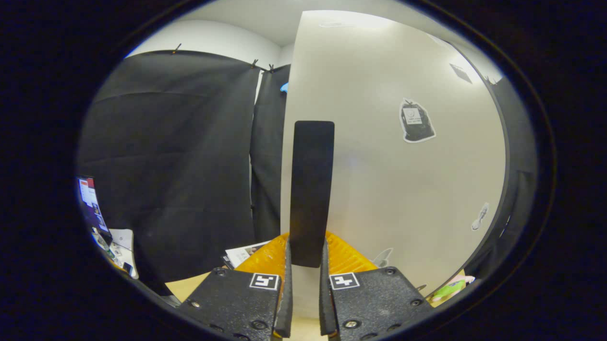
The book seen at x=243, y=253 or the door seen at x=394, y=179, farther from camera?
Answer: the book
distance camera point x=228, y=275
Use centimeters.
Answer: 6.0cm
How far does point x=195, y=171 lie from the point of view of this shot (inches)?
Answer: 27.1in
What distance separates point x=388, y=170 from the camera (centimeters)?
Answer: 14.0cm
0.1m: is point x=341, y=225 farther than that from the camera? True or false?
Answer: true
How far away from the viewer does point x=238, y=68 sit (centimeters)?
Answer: 71.4cm
